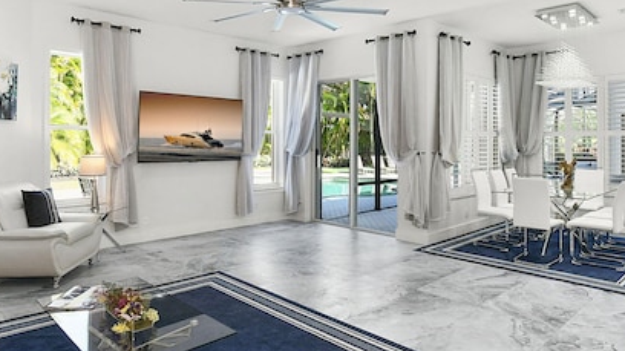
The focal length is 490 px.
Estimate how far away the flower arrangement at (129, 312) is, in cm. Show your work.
Edges: (104, 310), (158, 310)
Physical span: about 24.3 cm
Span in pixels = 158 - 104 = 54 px
Depth = focal length * physical span / span in pixels = 490 * 24.3 / 54 = 220.5 cm
